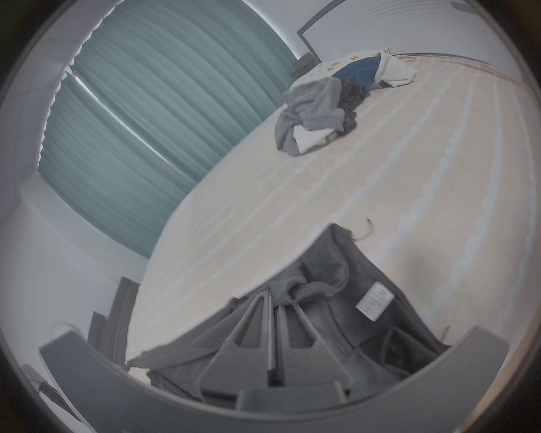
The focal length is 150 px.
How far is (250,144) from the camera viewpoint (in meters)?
0.784

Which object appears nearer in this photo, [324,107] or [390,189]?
[390,189]

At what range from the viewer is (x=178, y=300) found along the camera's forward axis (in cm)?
32.1

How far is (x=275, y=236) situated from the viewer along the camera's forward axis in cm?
24.3

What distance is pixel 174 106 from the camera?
3.318 ft

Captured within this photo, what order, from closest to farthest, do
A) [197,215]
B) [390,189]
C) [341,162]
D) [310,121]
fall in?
[390,189]
[341,162]
[310,121]
[197,215]

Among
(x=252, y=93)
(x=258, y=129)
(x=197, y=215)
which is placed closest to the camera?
(x=197, y=215)

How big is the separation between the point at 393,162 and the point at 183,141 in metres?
1.644

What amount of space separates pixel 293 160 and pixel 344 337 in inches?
13.99

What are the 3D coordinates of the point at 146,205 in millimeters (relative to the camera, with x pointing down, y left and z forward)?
(-138, 1537, 1475)

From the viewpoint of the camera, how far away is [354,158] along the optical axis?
0.739 feet

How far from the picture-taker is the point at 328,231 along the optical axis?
0.174 meters

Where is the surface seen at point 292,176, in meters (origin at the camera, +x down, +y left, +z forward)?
(-0.087, -0.049, 0.311)

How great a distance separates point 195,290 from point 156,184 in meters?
1.649

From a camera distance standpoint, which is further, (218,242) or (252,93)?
(252,93)

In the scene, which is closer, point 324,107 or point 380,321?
point 380,321

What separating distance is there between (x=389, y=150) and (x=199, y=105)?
1.556m

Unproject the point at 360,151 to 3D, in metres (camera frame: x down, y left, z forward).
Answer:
(-0.118, -0.163, 0.225)

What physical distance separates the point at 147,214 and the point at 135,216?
212mm

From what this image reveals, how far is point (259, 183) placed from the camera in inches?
15.44

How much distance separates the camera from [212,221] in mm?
461

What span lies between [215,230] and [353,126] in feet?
1.443

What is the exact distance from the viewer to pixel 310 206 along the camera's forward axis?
0.232 meters
